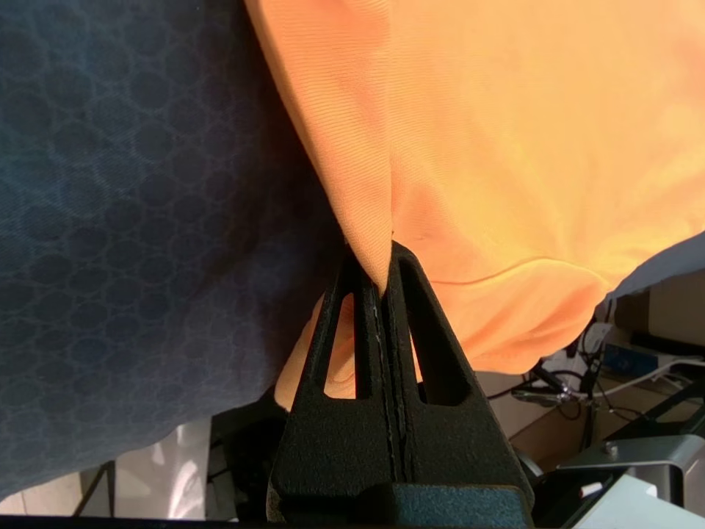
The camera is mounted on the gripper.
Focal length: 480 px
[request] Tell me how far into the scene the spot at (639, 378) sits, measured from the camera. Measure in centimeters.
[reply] ~121.8cm
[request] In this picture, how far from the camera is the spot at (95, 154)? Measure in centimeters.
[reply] ~8.2cm
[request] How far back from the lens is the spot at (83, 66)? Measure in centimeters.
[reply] ~7.7cm
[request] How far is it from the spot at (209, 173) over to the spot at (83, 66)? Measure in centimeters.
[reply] ~2.9cm
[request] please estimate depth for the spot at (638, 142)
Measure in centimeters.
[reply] ~20.7cm
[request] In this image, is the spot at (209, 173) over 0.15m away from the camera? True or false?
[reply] false
